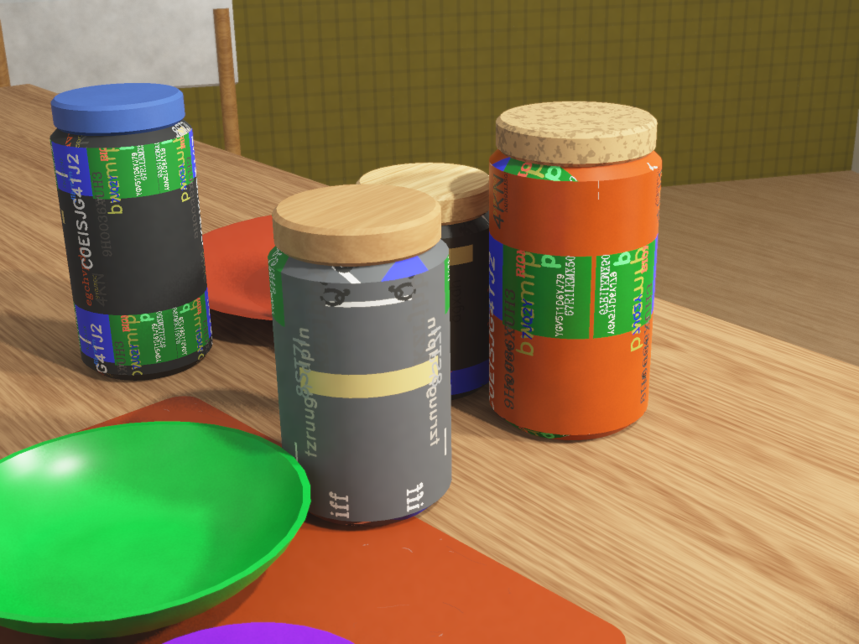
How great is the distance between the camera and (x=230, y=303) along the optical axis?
2.293 ft

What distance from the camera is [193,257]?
2.029 feet

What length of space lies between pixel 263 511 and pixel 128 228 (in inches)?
7.58

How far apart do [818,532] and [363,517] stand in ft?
0.614

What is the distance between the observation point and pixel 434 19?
353.9 cm

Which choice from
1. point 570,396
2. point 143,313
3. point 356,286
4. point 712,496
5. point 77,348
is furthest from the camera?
point 77,348

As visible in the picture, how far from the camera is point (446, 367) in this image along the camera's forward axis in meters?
0.478

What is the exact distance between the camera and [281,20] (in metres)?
3.432

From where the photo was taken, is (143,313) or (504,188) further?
(143,313)

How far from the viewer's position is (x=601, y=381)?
21.12 inches

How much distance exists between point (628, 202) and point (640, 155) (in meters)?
0.021

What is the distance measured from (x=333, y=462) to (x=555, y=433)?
0.414 ft

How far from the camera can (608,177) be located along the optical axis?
1.643 ft

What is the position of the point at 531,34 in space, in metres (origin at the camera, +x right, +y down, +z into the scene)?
(0.321, -0.905, 3.629)

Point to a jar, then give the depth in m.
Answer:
(363, 349), 0.447 m

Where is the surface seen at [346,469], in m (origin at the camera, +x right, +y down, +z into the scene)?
(-0.034, 0.060, 0.468)

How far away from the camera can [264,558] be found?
1.342ft

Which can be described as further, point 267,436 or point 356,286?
point 267,436
